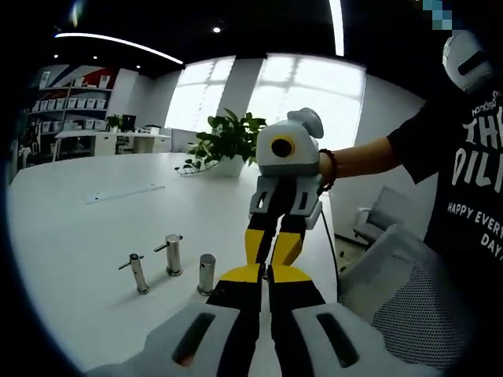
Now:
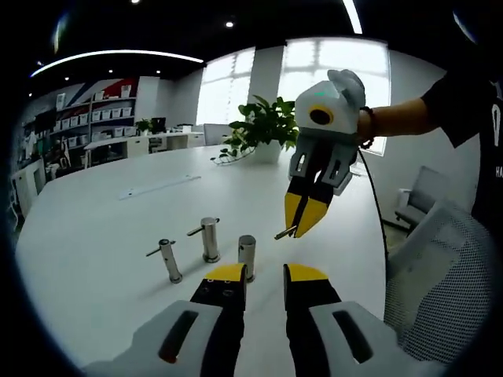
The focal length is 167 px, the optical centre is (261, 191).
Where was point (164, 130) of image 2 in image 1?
[133, 129]
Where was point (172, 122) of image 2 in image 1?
[142, 121]
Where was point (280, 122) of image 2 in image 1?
[246, 137]
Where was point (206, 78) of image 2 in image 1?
[182, 81]
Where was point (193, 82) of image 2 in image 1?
[169, 83]
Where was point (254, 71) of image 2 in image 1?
[229, 81]
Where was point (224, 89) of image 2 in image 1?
[197, 95]
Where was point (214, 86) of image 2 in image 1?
[188, 89]
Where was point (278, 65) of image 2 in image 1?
[254, 77]
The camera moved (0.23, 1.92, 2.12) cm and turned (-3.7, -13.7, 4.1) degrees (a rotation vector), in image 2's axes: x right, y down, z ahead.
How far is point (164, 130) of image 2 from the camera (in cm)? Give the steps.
Same point in image 1: (133, 129)
Lens distortion: too large to triangulate
Depth by eye ≈ 309.2 cm
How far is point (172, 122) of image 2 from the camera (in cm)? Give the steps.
Same point in image 1: (142, 121)
Lens distortion: too large to triangulate
Depth by eye ≈ 479.5 cm
